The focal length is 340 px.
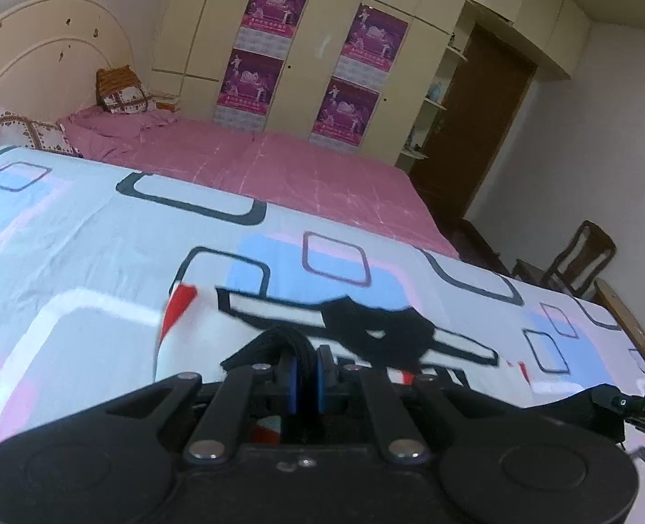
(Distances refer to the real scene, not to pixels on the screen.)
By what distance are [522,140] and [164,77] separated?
130.13 inches

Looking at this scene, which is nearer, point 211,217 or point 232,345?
point 232,345

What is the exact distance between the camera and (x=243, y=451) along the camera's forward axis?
0.06m

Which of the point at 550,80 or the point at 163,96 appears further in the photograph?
the point at 550,80

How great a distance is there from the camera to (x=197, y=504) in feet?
0.14

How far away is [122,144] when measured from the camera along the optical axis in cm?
121.1

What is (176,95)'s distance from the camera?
2.14 meters

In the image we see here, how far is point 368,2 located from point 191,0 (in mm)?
1254

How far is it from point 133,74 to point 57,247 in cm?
180.4

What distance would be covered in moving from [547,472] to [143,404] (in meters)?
0.10

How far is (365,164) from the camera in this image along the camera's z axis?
76.52 inches

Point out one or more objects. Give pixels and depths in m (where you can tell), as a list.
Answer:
- cream wardrobe (316, 54): 2.106 m
- small white garment (207, 327): 0.297 m
- patterned bedsheet (66, 245): 0.319 m
- pink bedspread (298, 177): 1.398 m
- wooden chair (584, 254): 1.955 m
- cream headboard (21, 54)

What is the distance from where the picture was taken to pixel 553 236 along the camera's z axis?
234.7 centimetres

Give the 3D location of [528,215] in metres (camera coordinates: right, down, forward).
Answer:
(1.885, -0.434, 2.674)

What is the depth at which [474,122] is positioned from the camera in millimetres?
2895

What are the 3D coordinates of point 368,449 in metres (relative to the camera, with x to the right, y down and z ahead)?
(0.009, 0.037, 0.060)

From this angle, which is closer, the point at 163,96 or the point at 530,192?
the point at 163,96

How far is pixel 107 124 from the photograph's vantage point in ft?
4.18
